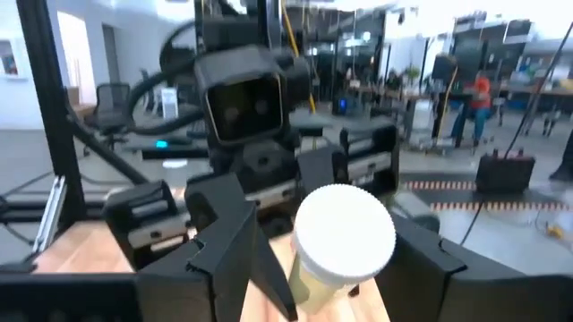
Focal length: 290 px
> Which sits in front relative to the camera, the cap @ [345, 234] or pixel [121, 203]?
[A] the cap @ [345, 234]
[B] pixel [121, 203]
[A]
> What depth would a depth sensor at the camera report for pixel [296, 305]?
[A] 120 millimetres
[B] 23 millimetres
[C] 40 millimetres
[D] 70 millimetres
[A]
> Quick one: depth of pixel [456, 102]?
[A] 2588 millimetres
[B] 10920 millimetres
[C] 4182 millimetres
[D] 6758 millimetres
[C]
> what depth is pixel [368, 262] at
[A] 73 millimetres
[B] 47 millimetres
[A]
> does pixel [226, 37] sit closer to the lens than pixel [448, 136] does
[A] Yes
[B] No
[A]
